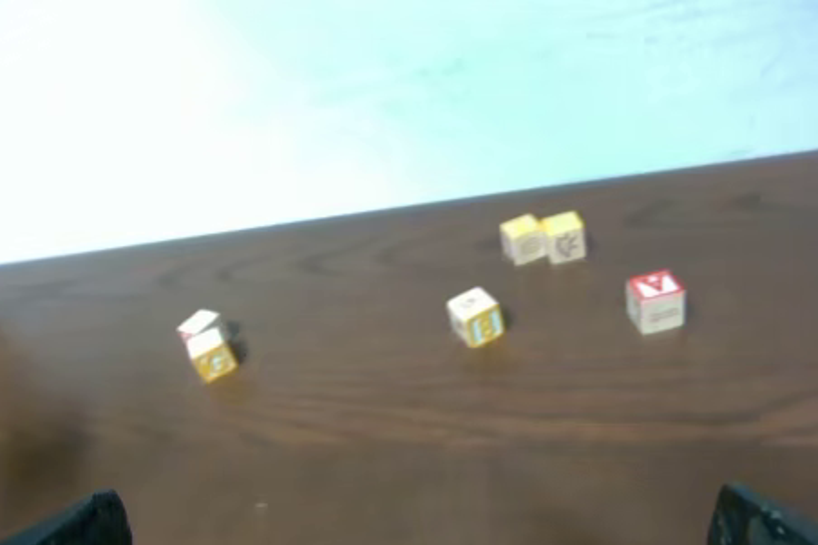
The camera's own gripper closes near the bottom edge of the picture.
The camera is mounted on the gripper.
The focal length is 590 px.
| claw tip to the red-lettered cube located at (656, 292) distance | 34.3 cm. |
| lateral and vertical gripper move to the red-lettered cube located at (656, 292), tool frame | Right 16.3 cm; down 7.2 cm. |
